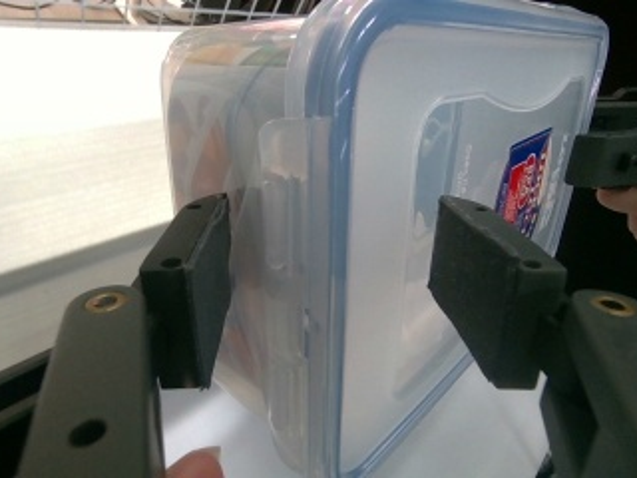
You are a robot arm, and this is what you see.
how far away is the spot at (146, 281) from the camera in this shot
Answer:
75 mm
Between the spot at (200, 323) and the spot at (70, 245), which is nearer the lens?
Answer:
The spot at (200, 323)
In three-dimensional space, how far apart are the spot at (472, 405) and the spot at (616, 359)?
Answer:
466 mm
